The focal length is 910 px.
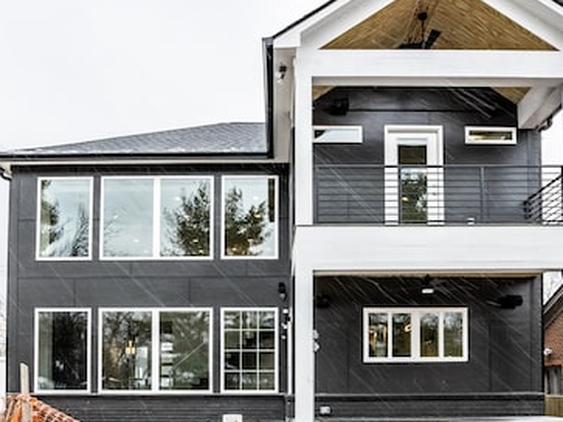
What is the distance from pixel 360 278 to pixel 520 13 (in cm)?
442

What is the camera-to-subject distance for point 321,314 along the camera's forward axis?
44.4 feet

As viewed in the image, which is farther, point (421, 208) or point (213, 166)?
point (213, 166)

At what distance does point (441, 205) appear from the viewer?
1330 cm

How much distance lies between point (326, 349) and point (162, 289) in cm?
359

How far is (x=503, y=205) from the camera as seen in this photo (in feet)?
44.0

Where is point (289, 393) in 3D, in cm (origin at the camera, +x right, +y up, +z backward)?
(13, -298, -1472)

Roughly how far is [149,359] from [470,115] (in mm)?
6714

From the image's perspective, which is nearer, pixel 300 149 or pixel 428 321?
pixel 300 149

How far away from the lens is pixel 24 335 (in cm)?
1555

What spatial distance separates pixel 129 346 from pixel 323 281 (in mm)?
3986

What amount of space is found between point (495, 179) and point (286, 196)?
3.91 m

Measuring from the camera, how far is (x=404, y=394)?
43.5 ft

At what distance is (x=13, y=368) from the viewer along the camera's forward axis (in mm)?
15420

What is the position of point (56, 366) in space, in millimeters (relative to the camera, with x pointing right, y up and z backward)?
(-3843, -2668, -15558)

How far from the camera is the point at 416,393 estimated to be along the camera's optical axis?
13283mm

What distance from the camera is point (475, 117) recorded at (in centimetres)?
1389

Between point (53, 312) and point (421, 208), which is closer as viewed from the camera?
point (421, 208)

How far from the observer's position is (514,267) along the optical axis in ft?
37.1

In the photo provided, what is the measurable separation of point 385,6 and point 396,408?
5.73m

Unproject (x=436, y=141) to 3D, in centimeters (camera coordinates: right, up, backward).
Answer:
(237, 105, -1382)
